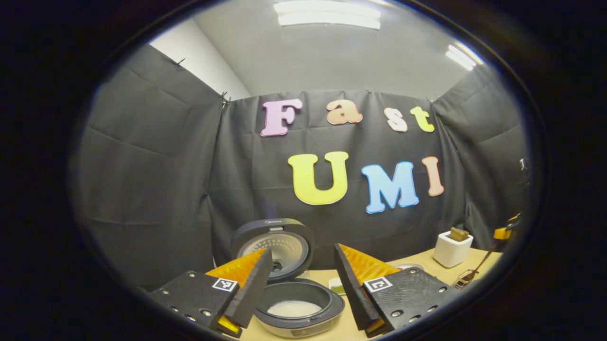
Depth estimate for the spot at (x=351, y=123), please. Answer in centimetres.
97.9 cm
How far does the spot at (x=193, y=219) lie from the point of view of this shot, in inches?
26.2 in
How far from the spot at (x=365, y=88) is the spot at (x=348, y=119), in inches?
83.2 in
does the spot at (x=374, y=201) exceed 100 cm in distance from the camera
no
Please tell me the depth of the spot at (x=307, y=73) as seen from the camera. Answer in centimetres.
210.1 cm
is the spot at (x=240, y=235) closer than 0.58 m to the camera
yes
